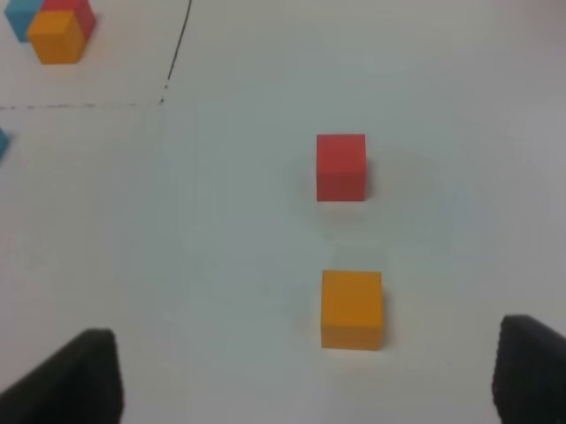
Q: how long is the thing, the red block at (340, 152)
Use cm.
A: approx. 5.4 cm
